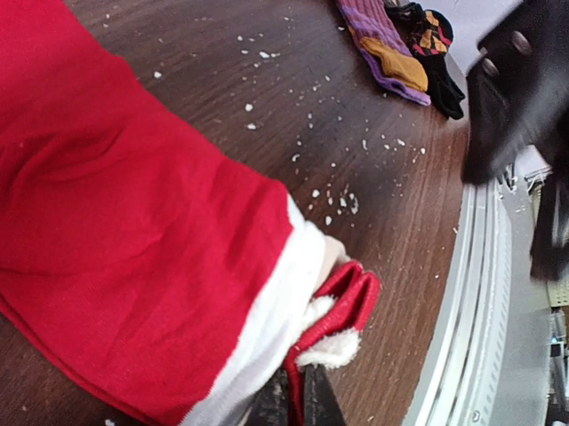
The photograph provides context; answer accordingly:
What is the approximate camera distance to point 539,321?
369 millimetres

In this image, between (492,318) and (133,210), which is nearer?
(133,210)

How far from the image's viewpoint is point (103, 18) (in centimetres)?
8.9

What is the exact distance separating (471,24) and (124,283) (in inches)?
26.67

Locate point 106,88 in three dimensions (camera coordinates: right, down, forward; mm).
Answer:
(-57, -41, 73)

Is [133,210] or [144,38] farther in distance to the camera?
[144,38]

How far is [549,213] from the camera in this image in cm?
9.4

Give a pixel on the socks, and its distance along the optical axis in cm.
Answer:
(396, 64), 19.9 cm

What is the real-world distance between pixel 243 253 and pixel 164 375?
40 mm

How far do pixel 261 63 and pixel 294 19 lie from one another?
6.4 centimetres

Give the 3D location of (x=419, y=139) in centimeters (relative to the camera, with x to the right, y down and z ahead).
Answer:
(10.0, -6.5, 21.6)

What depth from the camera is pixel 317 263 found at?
9.4 centimetres

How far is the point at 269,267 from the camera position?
3.37 inches

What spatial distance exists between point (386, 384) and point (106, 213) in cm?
14.0

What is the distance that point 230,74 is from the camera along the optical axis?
122 millimetres

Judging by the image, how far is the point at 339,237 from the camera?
0.13 meters

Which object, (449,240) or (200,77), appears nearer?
(200,77)

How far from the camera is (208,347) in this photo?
7.1cm
